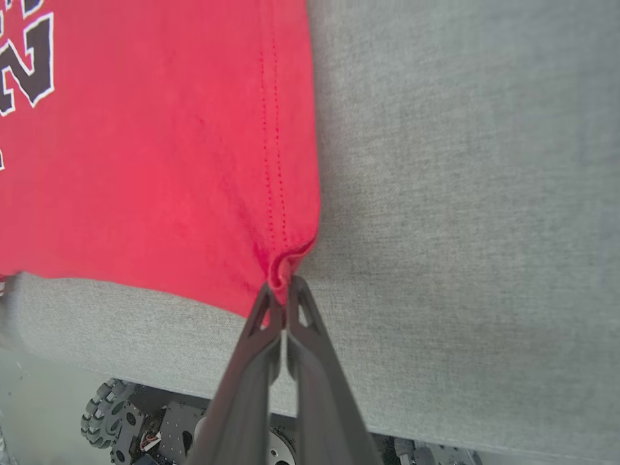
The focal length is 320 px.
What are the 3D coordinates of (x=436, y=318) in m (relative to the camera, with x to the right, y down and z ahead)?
(0.039, 0.027, 0.104)

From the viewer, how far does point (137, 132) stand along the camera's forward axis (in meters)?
0.142

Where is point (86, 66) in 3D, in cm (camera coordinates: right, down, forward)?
(-11.3, -8.4, 14.8)

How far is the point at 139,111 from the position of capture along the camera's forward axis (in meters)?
0.141

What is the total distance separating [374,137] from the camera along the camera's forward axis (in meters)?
0.100

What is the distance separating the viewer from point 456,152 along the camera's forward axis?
9.3 centimetres

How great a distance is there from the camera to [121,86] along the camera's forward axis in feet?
0.471

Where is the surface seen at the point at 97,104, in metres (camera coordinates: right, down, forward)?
(-0.107, -0.064, 0.149)

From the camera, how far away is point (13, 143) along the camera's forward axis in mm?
170

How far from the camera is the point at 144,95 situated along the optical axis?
0.457ft

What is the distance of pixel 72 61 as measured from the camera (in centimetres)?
15.0

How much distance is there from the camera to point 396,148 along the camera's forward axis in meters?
0.099
